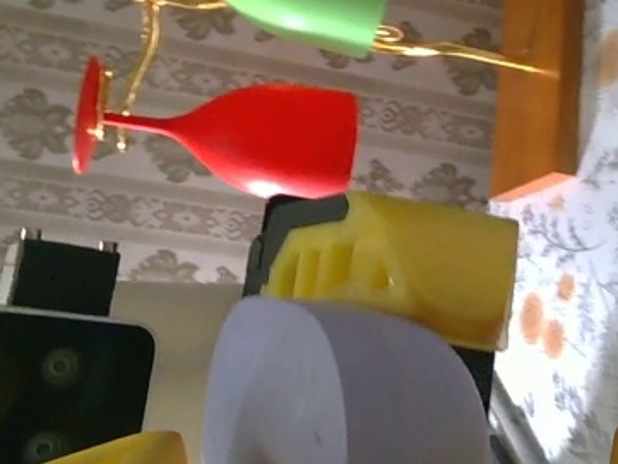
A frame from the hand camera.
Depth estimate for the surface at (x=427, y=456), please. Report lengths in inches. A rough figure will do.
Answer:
3 in.
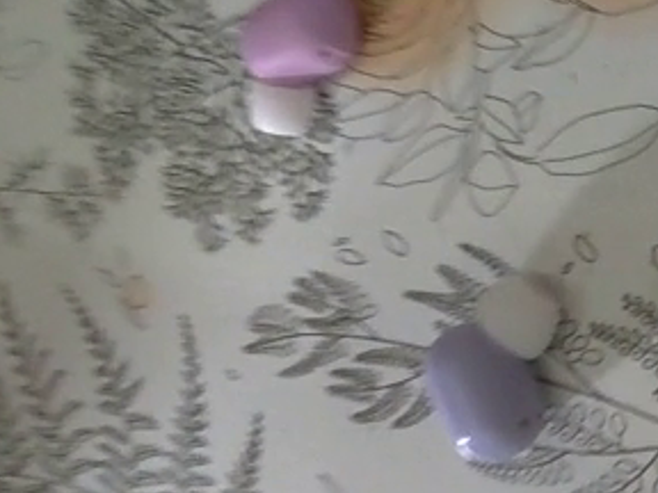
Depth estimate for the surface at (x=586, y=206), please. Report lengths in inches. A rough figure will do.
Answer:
5 in.
